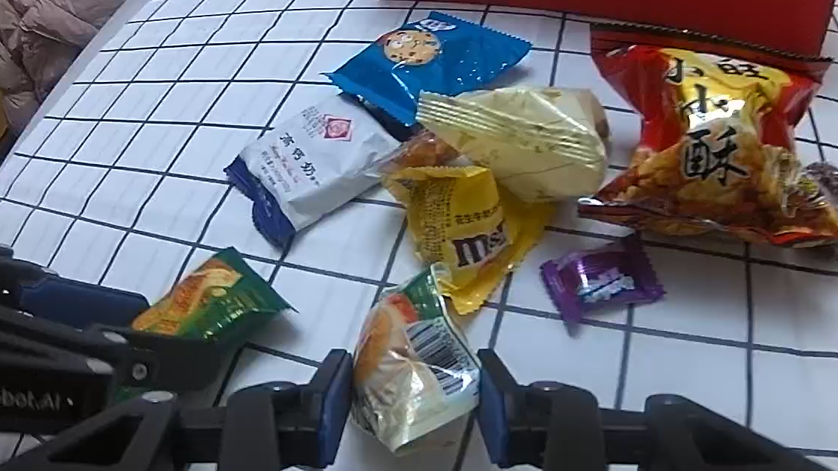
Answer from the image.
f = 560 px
Cropping in from just one edge, from which edge, top or bottom, would the pale yellow packet at <538, 139> survive longer than the blue cookie packet at <443, 55>?
Top

After turning the picture upside down, would the pale yellow packet at <538, 139> end up nearer the bottom edge than the blue cookie packet at <443, 55>?
No

